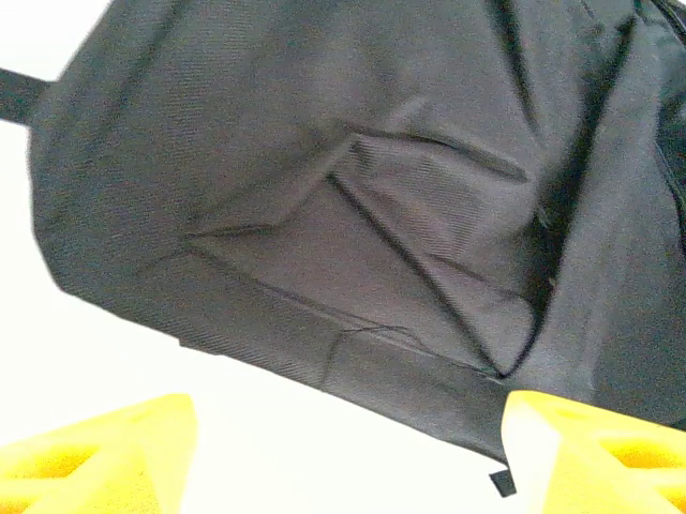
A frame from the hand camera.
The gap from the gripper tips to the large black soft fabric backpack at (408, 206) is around 10.1 cm.
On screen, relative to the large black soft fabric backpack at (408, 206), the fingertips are lower.
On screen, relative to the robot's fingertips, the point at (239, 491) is lower.
